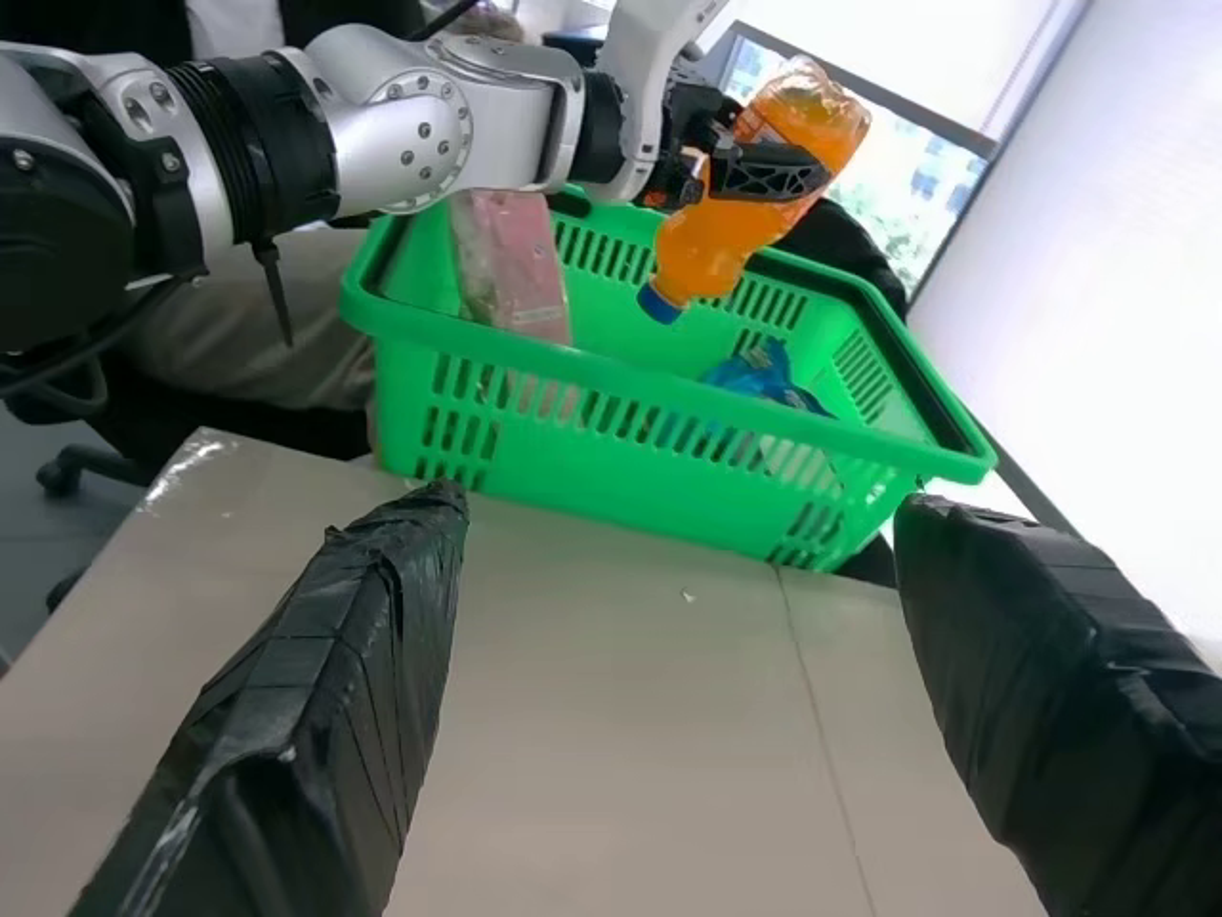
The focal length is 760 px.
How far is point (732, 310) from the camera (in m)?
0.72
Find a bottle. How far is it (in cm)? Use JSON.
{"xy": [707, 239], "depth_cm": 41.0}
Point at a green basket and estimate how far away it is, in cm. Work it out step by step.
Position in the image: (604, 428)
Edge pixels: (344, 300), (991, 453)
Span in pixels = sqrt((991 - 344)**2 + (453 - 300)**2) = 665 px
Actual span ~ 40.6 cm
Distance = focal length * actual span / span in pixels = 760 * 40.6 / 665 = 46.4 cm
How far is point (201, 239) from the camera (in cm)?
24.5
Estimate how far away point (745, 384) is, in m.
0.67
